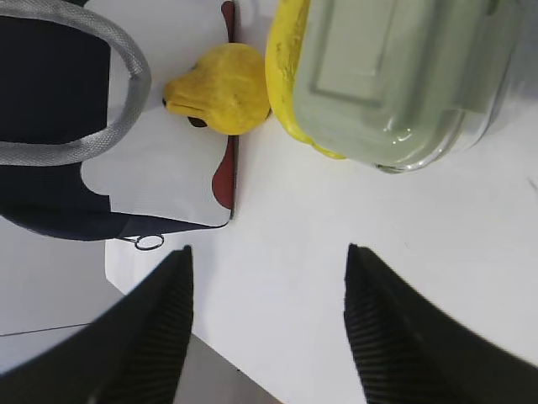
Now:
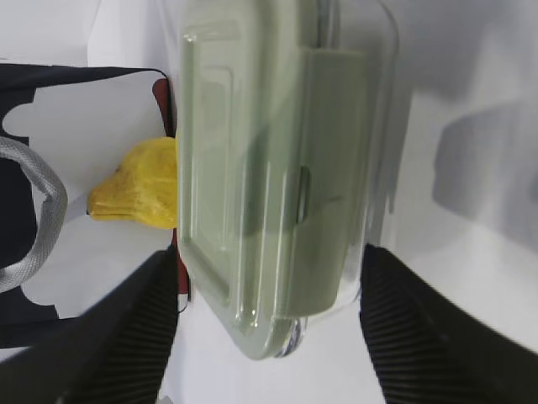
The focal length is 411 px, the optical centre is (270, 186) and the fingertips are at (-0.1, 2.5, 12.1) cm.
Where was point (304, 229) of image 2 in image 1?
[490, 22]
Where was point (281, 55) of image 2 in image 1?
out of view
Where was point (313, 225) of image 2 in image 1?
[493, 25]
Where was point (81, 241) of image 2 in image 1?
[147, 134]
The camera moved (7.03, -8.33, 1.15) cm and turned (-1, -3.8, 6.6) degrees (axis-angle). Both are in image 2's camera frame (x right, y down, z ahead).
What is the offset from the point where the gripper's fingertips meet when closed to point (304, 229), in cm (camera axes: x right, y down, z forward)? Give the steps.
In image 1: (490, 22)
Lens distortion: small
Without the rotation = (490, 22) rotated by (1, 3.8, -6.6) degrees = (506, -20)
Shift in y = -20 - 229 = -249 px
Pixels from centre = -20 - 186 = -206 px
Depth = (focal length * move down - pixels from centre * move ahead) / shift = (411 * (-8.33) - (-206) * 1.15) / (-249) = (-3423.63 - (-236.9)) / (-249) = -3186.73 / (-249) = 12.8 cm
Right of the camera = (x - centre x) * depth / focal length = (304 - 270) * 12.8 / 411 = 1.1 cm
Down from the camera = (y - centre y) * depth / focal length = (229 - 186) * 12.8 / 411 = 1.3 cm
From the fingertips = (right, down, depth) - fingertips = (1.1, 1.3, 12.8) - (-0.1, 2.5, 12.1) = (1.2, -1.2, 0.7) cm
Between the fingers? maybe
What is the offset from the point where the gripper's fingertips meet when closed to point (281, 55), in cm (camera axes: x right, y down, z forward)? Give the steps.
In image 1: out of view, so can't triangulate
Depth ~ 11.9 cm
Right of the camera = (x - centre x) * depth / focal length = (281 - 270) * 11.9 / 411 = 0.3 cm
Down from the camera = (y - centre y) * depth / focal length = (55 - 186) * 11.9 / 411 = -3.8 cm
From the fingertips = (right, down, depth) - fingertips = (0.3, -3.8, 11.9) - (-0.1, 2.5, 12.1) = (0.4, -6.3, -0.2) cm
Between the fingers? no
